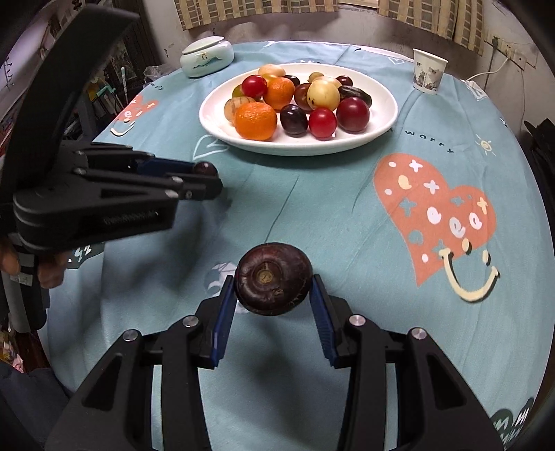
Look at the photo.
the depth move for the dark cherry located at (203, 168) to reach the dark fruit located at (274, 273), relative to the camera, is closer
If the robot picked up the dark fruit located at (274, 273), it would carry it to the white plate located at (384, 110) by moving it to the right in the frame.
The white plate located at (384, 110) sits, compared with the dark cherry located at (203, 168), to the right in the photo.
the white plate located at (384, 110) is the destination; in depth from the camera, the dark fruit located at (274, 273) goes farther
